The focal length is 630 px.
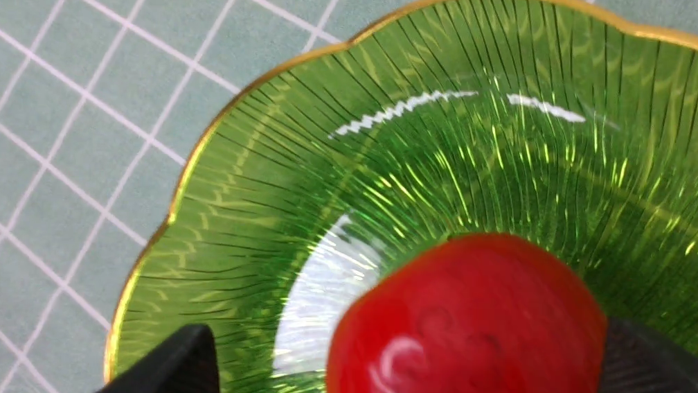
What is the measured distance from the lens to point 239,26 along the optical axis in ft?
0.92

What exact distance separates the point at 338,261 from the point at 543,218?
0.237 ft

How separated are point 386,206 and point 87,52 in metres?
0.19

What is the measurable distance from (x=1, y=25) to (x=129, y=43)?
88 millimetres

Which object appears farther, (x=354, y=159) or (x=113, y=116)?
(x=113, y=116)

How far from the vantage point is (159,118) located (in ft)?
0.96

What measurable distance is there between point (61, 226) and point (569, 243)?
9.15 inches

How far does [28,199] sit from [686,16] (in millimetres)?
298

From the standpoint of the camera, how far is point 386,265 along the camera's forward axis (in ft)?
0.71

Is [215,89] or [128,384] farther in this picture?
[215,89]

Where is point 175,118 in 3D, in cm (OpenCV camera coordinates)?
(-7.8, -3.5, 28.8)

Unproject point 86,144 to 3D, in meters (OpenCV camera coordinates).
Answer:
(-0.126, -0.025, 0.308)

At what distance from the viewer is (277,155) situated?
0.716ft

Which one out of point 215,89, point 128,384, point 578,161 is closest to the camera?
point 128,384

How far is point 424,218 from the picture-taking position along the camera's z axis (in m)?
0.22

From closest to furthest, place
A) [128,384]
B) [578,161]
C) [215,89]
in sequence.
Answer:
1. [128,384]
2. [578,161]
3. [215,89]

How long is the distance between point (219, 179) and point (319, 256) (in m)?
0.04

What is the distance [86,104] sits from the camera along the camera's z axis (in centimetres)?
31.2

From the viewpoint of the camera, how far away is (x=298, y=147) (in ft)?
0.71

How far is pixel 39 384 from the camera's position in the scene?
0.938ft

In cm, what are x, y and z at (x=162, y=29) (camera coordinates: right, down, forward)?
(-8.7, -7.8, 29.8)

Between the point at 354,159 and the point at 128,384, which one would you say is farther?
the point at 354,159

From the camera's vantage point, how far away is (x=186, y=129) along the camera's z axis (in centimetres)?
28.4
